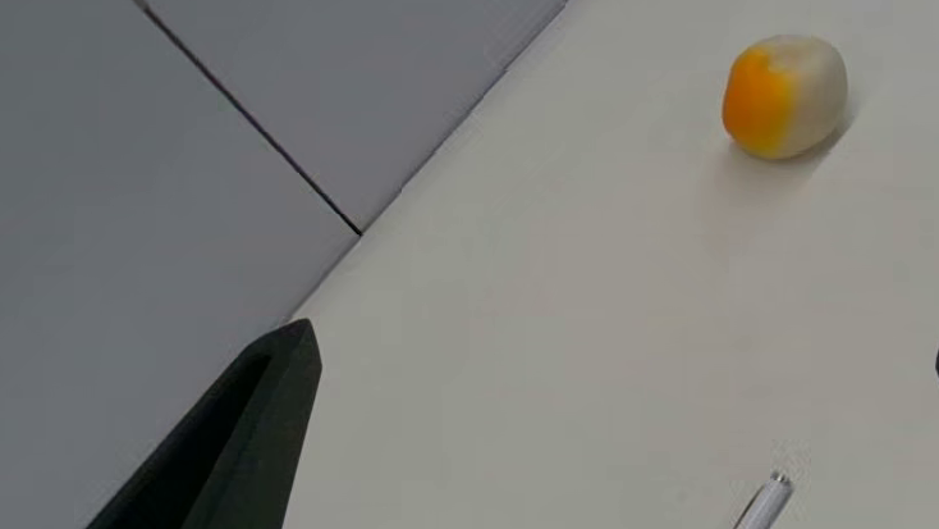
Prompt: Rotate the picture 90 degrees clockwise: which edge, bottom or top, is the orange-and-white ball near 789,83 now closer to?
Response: Bottom.

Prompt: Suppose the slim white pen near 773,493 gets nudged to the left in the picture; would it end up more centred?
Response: Yes.

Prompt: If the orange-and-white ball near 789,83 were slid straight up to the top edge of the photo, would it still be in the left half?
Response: No.

